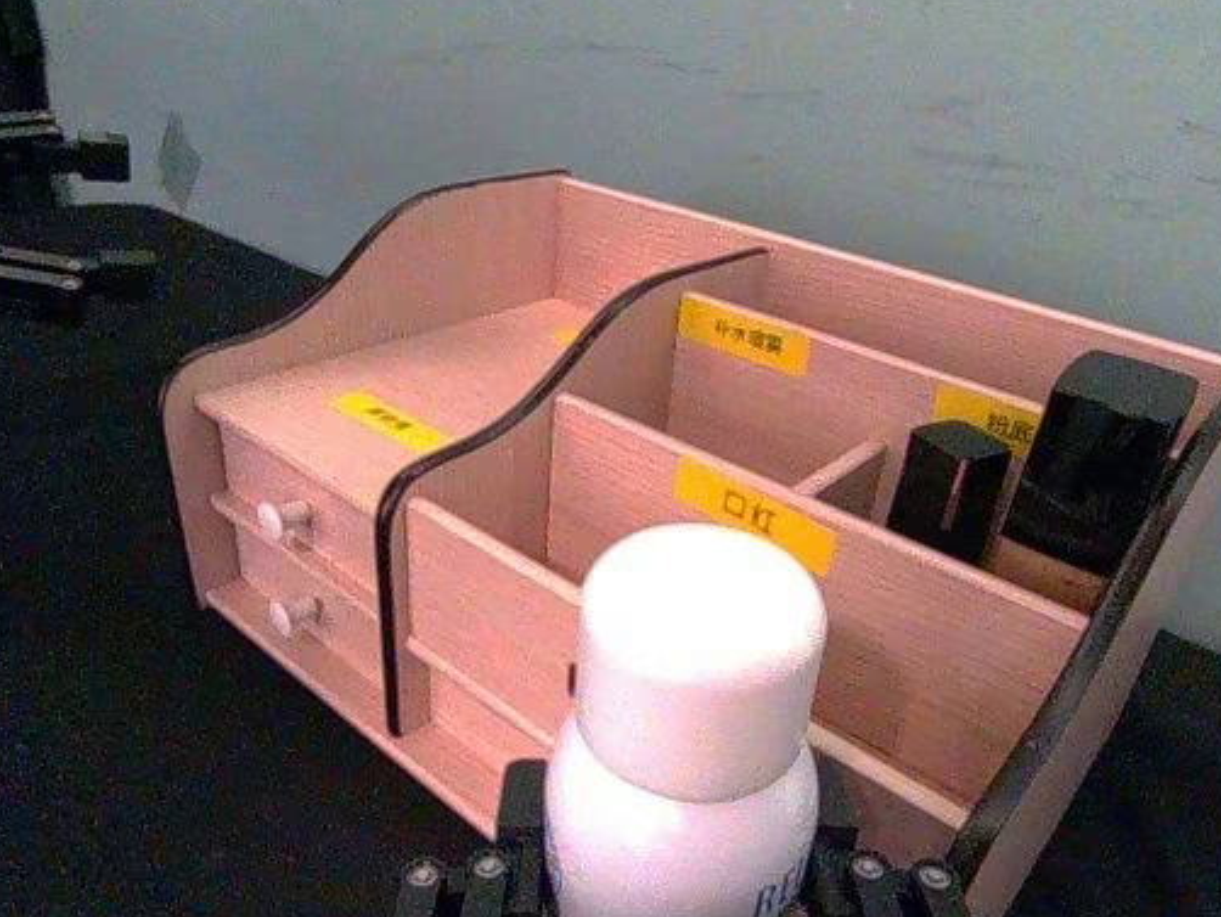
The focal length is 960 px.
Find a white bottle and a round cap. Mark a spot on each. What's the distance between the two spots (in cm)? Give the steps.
White bottle: at (684, 772), depth ≈ 12.4 cm
Round cap: at (699, 621), depth ≈ 12.2 cm
Difference across the image ≈ 2.0 cm
Depth difference = 12.4 − 12.2 = 0.2 cm
Distance = √(difference across the image² + depth difference²) = √(2.0² + 0.2²) = 2.0 cm
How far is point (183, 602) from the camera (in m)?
0.362
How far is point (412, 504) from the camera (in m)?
0.261
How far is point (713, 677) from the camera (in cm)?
11.8
